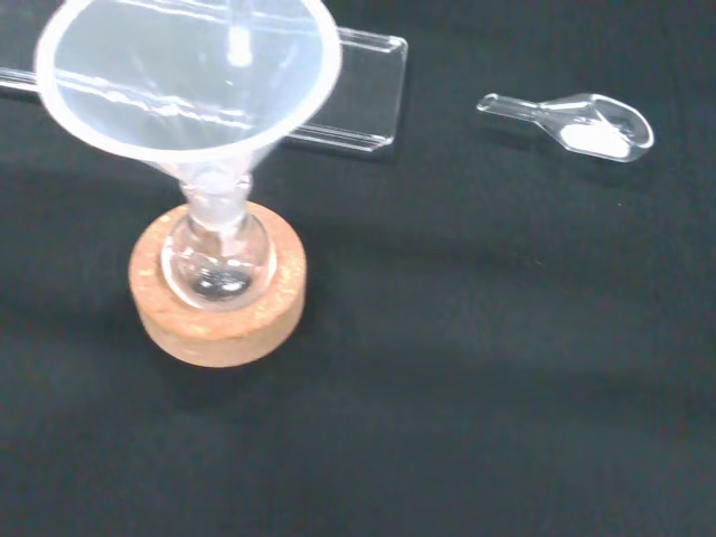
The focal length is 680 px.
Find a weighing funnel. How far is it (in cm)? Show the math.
Location: (576, 120)
Edges: (481, 99), (654, 138)
Span in pixels = √((654 - 481)² + (138 - 99)²) = 177 px
Real span ≈ 10.9 cm
Distance from the camera = focal length · real span / span in pixels = 680 · 10.9 / 177 = 41.9 cm
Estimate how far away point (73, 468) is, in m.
0.292
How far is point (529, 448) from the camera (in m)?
0.319
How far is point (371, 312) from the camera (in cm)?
34.9
